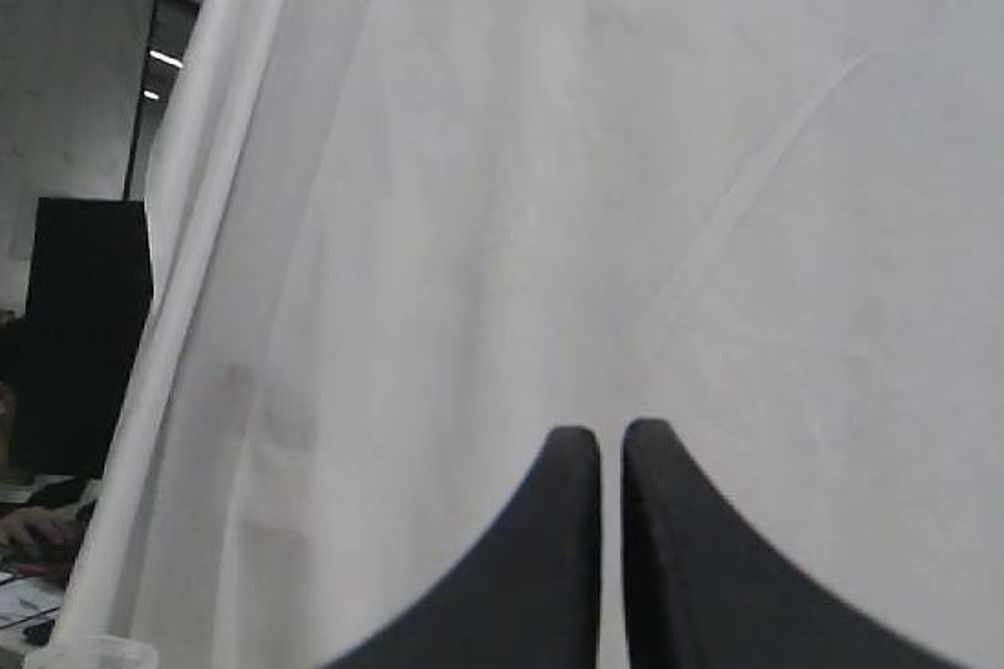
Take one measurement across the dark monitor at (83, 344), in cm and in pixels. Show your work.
Actual span ≈ 38.3 cm
Edges: (68, 474), (100, 202)
Apparent span = √((100 - 68)² + (474 - 202)²) = 274 px
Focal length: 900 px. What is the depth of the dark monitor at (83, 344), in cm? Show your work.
Distance from the camera = focal length · actual span / apparent span = 900 · 38.3 / 274 = 125.8 cm
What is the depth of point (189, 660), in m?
0.884
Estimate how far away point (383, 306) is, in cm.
81.6
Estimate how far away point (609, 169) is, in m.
0.746
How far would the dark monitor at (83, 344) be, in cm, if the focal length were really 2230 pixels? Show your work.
Distance from the camera = focal length · actual span / apparent span = 2230 · 38.3 / 274 = 311.7 cm
